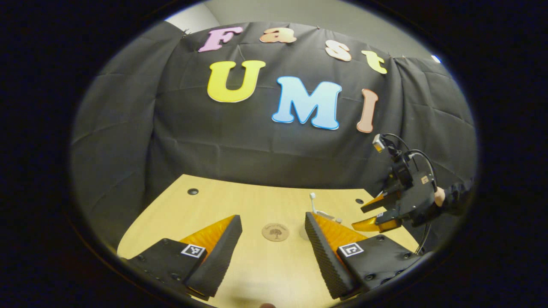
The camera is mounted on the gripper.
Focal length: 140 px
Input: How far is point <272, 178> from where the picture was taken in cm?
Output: Approx. 83.3 cm.
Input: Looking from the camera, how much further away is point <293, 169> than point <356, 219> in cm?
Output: Approx. 29.5 cm.
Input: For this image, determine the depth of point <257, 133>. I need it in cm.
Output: Approx. 72.8 cm.
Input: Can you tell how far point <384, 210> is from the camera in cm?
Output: Approx. 58.3 cm.
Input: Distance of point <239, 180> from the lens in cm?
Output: Approx. 82.8 cm.
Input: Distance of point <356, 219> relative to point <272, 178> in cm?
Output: Approx. 55.7 cm.
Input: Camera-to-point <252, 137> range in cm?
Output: Approx. 73.4 cm.
